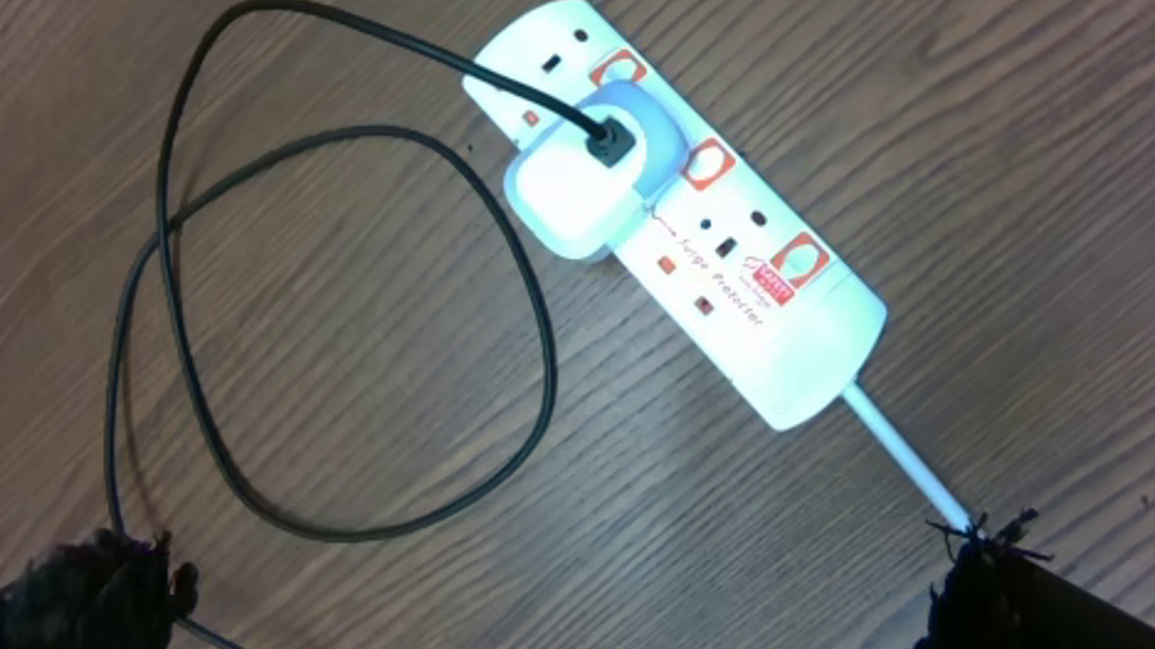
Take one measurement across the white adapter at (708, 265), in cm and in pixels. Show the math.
Real span ≈ 28.1 cm
Edge pixels: (488, 45), (966, 523)
Span in the image = √((966 - 488)² + (523 - 45)²) = 676 px
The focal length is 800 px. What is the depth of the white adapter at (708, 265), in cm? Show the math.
Depth = focal length × real span / span in the image = 800 × 28.1 / 676 = 33.3 cm
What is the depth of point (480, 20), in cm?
38.1
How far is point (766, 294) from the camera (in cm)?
31.7
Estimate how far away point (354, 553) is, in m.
0.380
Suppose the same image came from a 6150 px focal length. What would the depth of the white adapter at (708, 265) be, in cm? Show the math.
Depth = focal length × real span / span in the image = 6150 × 28.1 / 676 = 255.6 cm
